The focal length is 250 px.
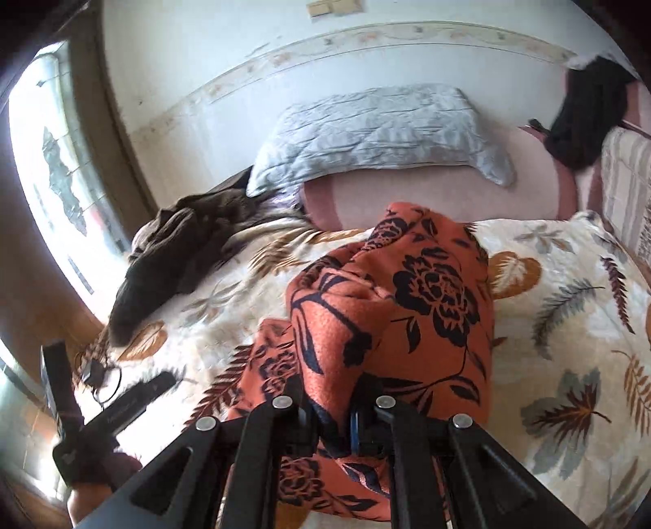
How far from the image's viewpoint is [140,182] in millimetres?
880

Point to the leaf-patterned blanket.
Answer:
[570, 334]

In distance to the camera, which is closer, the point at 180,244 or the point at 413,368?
the point at 413,368

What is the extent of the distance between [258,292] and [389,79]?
759mm

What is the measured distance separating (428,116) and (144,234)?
805 millimetres

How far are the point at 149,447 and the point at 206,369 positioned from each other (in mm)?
173

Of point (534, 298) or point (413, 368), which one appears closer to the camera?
point (413, 368)

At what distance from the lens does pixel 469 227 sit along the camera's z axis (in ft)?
1.664

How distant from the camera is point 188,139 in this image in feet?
2.744

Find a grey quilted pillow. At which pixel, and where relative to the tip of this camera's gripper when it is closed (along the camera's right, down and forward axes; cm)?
[374,130], offset (9.6, -36.9, 32.3)

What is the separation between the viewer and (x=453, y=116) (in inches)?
16.02

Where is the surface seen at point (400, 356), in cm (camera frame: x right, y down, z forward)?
(3.2, 3.2, 10.8)

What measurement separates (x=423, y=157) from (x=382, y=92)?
0.281m

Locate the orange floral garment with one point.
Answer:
[391, 309]

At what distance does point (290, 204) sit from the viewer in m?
0.699

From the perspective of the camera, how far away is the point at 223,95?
69.3cm

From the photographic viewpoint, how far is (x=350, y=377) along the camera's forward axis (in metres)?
0.081

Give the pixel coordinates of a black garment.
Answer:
(586, 109)

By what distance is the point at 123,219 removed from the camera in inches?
32.03

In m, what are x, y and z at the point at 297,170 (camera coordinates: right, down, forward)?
(-0.076, -0.269, 0.536)
